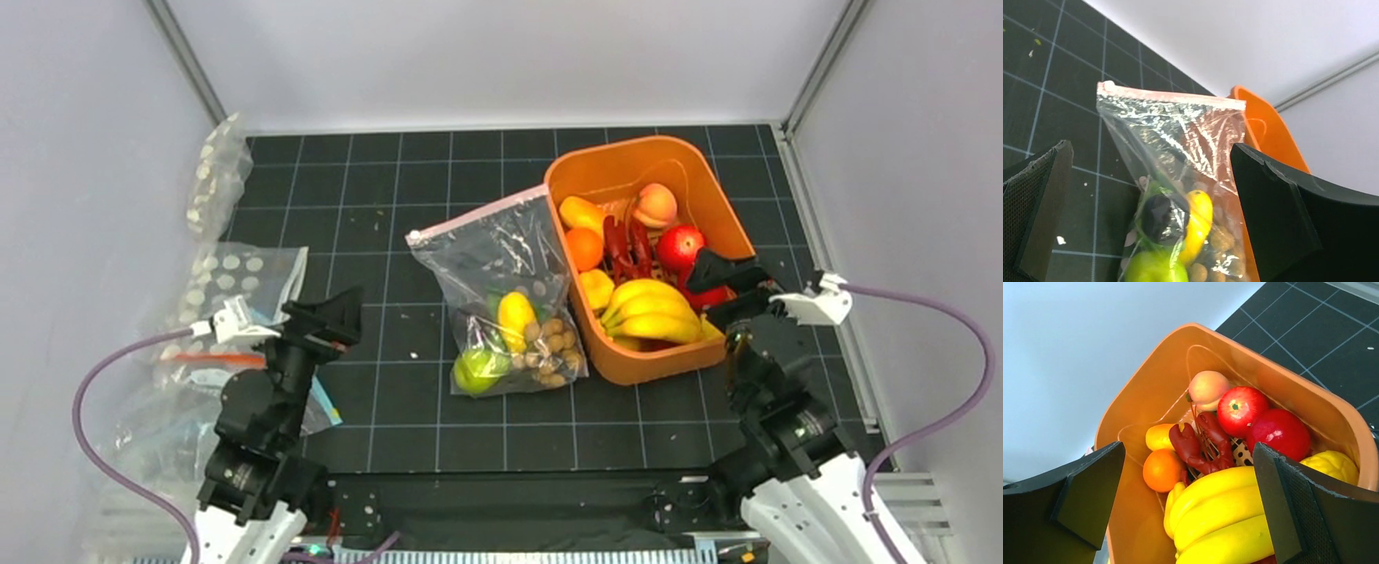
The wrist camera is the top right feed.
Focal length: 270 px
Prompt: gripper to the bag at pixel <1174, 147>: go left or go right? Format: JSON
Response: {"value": "right"}

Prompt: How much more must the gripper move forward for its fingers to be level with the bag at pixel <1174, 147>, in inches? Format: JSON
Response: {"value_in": 6.1}

